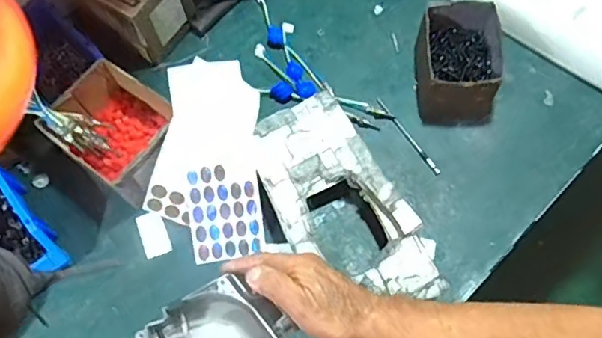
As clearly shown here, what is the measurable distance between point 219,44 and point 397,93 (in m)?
0.290

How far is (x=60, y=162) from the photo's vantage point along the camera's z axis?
79.6 cm

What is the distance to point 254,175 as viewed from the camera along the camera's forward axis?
2.415ft

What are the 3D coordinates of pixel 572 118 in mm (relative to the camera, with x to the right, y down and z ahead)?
(399, -74, 808)

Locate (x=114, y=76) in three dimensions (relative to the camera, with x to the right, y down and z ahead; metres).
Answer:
(-0.263, -0.130, 0.776)

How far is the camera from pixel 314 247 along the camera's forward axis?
2.278ft

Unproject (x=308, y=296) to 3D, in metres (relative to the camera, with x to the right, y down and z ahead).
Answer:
(0.007, 0.113, 0.485)

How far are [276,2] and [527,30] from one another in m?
0.393

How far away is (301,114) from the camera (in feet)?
2.475

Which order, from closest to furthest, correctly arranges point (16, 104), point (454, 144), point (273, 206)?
1. point (16, 104)
2. point (273, 206)
3. point (454, 144)

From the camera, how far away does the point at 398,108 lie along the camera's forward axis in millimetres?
827

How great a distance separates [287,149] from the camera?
0.739m

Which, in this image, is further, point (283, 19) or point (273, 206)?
point (283, 19)

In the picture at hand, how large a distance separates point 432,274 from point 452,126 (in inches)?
9.78

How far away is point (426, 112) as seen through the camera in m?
0.822

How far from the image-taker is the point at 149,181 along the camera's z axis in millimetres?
746

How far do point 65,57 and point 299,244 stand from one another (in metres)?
0.476

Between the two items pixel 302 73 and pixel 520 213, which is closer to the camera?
pixel 520 213

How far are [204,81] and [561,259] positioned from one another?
1122 millimetres

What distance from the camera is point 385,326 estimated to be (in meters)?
0.463

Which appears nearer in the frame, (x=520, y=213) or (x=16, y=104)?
(x=16, y=104)

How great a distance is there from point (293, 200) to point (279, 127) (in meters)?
0.105

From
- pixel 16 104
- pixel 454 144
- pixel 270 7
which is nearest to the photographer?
pixel 16 104
